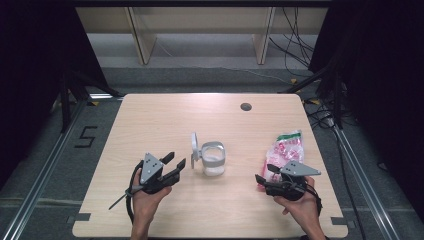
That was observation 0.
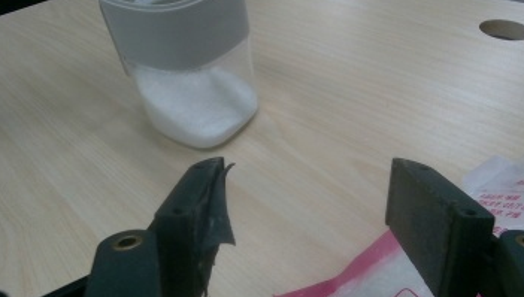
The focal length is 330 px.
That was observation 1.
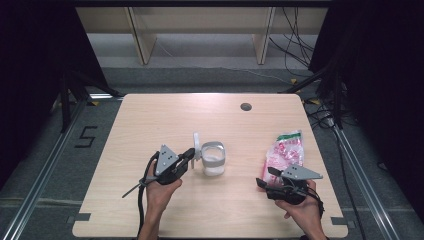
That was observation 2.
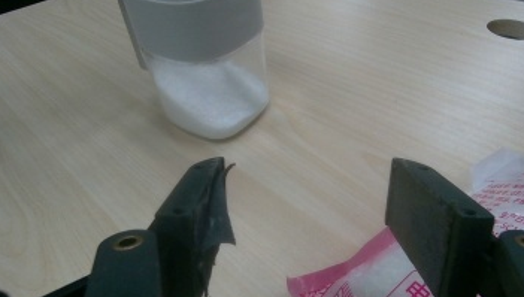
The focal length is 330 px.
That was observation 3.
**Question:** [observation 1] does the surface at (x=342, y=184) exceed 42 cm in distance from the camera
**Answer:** No

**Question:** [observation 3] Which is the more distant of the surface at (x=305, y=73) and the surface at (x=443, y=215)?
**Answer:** Seen from the camera, of the surface at (x=305, y=73) and the surface at (x=443, y=215) the further one is the surface at (x=305, y=73).

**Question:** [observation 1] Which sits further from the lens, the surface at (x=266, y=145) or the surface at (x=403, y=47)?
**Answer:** Between the surface at (x=403, y=47) and the surface at (x=266, y=145), the one lying at greater depth is the surface at (x=403, y=47).

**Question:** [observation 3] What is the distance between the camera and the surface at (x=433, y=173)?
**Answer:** The estimated depth of the surface at (x=433, y=173) from the camera is 8.6 cm.

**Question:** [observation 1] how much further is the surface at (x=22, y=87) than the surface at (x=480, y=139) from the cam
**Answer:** The additional distance from the camera to the surface at (x=22, y=87), beyond the surface at (x=480, y=139), is 10.6 cm.

